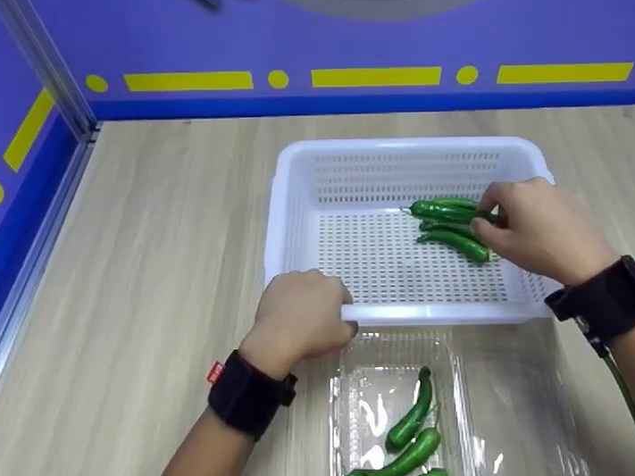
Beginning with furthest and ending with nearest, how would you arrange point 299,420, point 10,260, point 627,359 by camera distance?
point 10,260, point 299,420, point 627,359

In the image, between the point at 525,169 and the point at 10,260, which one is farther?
the point at 10,260

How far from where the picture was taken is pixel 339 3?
72.6cm

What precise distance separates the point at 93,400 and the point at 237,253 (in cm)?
25.4

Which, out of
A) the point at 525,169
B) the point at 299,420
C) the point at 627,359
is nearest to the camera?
the point at 627,359

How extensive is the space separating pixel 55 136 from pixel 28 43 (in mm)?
148

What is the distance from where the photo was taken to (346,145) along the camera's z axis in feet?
2.105

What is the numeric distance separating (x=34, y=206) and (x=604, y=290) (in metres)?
0.804

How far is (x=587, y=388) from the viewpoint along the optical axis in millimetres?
525

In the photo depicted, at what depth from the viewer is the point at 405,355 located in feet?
1.853

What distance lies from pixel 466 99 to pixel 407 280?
0.381m

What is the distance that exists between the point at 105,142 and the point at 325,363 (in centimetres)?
55.1

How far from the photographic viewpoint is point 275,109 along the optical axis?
0.857 m

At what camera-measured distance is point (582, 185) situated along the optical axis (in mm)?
718

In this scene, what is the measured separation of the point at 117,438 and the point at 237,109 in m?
0.577

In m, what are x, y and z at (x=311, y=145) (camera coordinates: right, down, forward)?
(-0.007, -0.124, 0.638)

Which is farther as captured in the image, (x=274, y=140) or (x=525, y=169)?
(x=274, y=140)

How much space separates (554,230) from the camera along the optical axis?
408mm

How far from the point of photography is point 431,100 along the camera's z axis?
0.825 m

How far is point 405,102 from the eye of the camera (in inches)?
32.82

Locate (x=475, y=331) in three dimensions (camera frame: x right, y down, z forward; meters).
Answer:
(0.200, 0.119, 0.587)

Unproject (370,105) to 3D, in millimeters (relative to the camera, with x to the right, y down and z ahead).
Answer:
(95, -233, 839)

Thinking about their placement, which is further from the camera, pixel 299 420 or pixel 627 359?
pixel 299 420
